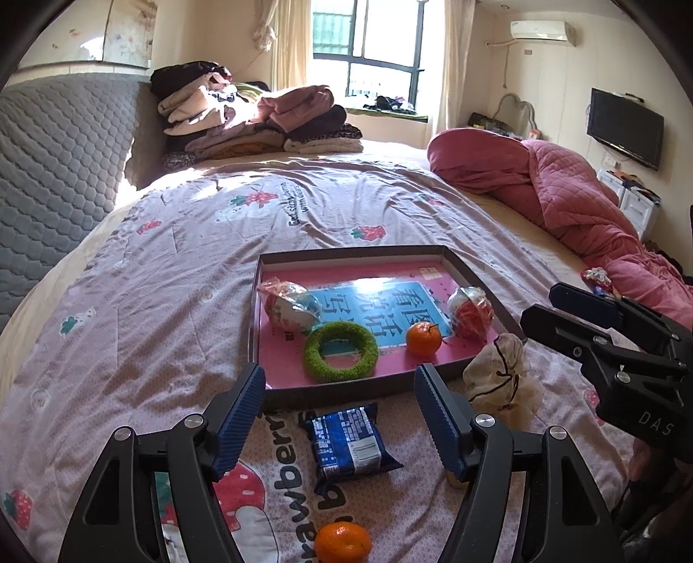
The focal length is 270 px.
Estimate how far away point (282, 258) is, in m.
0.383
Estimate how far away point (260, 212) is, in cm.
53.3
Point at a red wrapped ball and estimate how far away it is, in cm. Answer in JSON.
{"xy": [470, 312], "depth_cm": 27.2}
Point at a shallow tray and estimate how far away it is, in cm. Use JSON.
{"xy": [381, 256], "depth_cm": 41.3}
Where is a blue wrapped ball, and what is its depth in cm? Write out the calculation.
Location: (288, 305)
Edges: (281, 281), (304, 333)
Size in the image = √((304 - 281)² + (333 - 281)²) = 57 px
Physical size ≈ 6.0 cm
Distance = focal length · physical size / size in the image = 270 · 6.0 / 57 = 28.4 cm
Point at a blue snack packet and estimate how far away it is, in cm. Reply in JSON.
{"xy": [351, 442], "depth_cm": 18.1}
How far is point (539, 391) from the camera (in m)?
0.184
